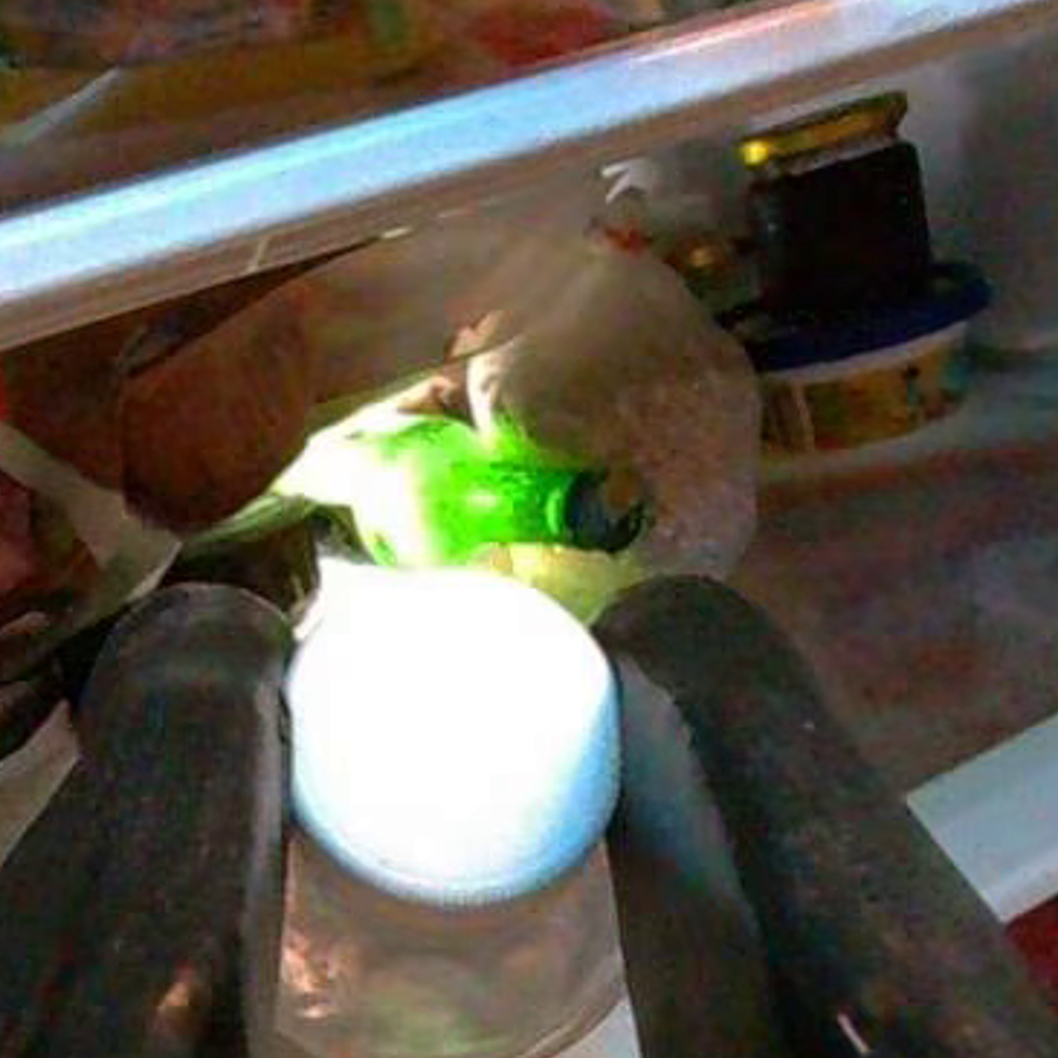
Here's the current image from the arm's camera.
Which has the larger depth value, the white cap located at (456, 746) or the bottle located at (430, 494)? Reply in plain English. Probably the bottle.
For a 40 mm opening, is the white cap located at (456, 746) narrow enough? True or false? True
